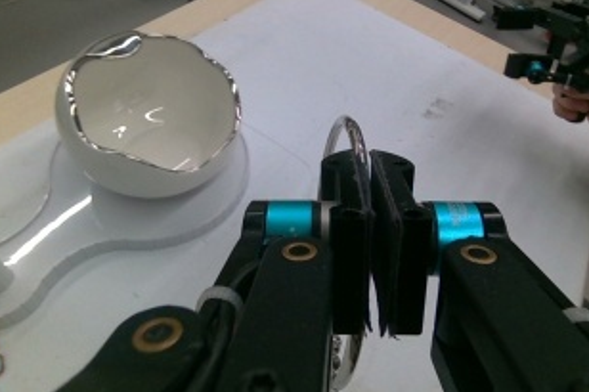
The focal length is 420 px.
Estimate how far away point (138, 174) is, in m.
0.289
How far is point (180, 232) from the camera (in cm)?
33.3
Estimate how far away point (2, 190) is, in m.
0.339
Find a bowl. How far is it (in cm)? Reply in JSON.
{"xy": [146, 94], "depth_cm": 36.0}
